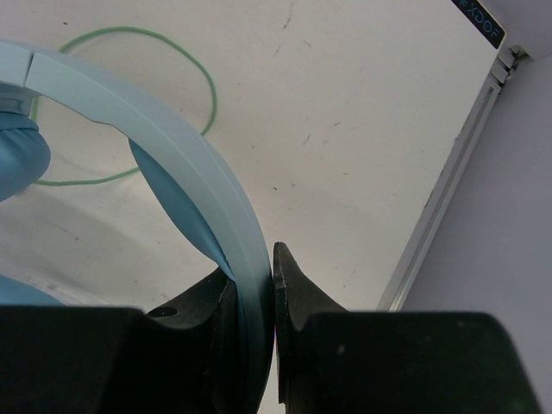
i need the depth for the headband @ column 211, row 194
Answer:
8.9 centimetres.
Which would the camera see as farther away: the spot at column 76, row 218 or the spot at column 506, row 288?
Answer:
The spot at column 506, row 288.
Depth estimate for the spot at column 515, row 145, please.
Answer:
46.2 centimetres.
is the spot at column 386, row 34 closer than 24 centimetres to the camera
Answer:
No.
Which is the more distant of the spot at column 312, row 260 and the spot at column 61, row 246?
Answer:
The spot at column 312, row 260.
